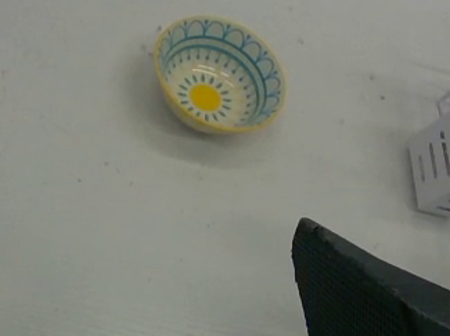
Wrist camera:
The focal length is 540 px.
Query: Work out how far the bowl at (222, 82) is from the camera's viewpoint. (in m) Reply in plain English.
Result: In this image, the depth of the bowl at (222, 82) is roughly 0.523 metres.
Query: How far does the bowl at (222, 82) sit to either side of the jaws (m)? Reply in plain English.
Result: Lining my fingers up with the bowl at (222, 82) takes a sideways move of 0.078 metres to the right.
